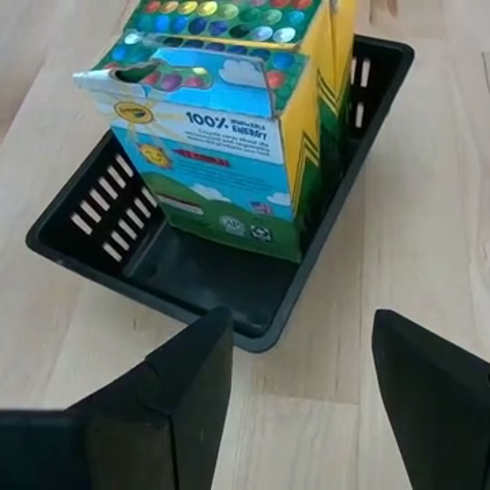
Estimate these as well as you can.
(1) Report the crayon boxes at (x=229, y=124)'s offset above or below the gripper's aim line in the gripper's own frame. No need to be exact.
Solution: 45mm up
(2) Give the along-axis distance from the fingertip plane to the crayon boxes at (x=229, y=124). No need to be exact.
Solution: 48mm
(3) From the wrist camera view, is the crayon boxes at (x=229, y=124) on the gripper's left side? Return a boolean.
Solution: true
